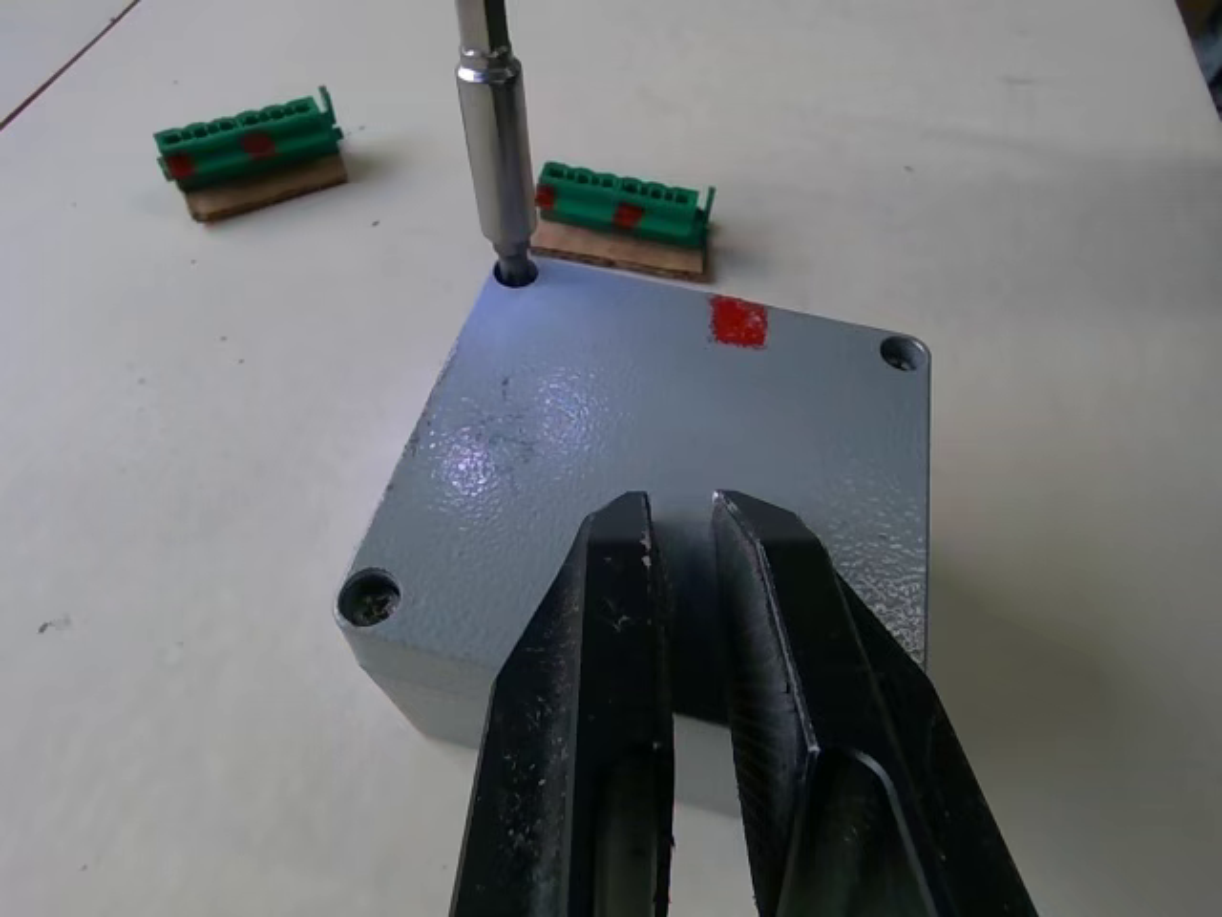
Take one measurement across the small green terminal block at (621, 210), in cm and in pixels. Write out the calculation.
Physical size ~ 1.5 cm
Edge pixels: (618, 232), (627, 179)
Size in the image = sqrt((627 - 618)**2 + (232 - 179)**2) = 54 px
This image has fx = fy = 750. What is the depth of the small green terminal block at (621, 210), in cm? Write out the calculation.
Distance from the camera = focal length * physical size / size in the image = 750 * 1.5 / 54 = 20.8 cm
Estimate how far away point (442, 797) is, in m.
0.135
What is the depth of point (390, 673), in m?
0.106
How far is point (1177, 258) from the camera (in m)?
0.227
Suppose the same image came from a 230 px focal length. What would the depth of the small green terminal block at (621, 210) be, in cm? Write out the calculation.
Distance from the camera = focal length * physical size / size in the image = 230 * 1.5 / 54 = 6.4 cm
